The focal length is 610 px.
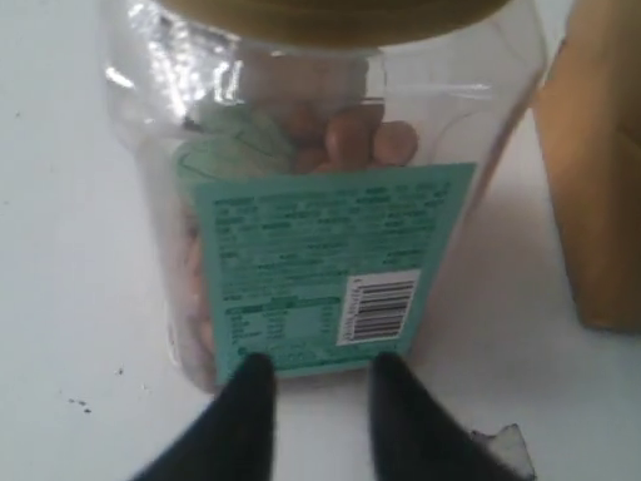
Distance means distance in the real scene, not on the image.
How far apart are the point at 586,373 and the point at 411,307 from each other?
0.092 m

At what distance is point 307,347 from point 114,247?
107mm

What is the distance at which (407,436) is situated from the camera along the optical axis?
89 mm

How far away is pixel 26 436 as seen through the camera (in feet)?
0.675

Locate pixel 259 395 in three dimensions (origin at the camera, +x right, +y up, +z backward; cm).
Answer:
(-1.0, -2.5, -9.9)

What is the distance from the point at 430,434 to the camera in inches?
3.42

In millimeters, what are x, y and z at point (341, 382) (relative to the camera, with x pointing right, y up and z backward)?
(8, -52, -227)

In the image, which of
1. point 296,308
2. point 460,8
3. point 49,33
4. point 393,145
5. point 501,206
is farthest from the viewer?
point 49,33

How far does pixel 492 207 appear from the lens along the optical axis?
0.290m

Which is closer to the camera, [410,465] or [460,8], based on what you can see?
[410,465]

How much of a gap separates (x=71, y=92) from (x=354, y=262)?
221 millimetres

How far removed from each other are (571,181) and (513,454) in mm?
118

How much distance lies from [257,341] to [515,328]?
11.2cm

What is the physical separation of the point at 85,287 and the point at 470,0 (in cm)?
18.6

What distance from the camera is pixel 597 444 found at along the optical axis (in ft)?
0.718

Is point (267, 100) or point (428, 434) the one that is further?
point (267, 100)

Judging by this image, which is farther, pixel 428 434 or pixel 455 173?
pixel 455 173

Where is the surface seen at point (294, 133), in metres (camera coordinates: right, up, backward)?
(-0.006, 0.023, -0.134)

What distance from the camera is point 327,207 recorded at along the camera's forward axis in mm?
148

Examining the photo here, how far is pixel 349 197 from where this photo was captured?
0.481ft

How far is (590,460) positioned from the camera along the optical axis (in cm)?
21.5

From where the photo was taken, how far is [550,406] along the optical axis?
22.6cm

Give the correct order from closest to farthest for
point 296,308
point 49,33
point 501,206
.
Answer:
1. point 296,308
2. point 501,206
3. point 49,33
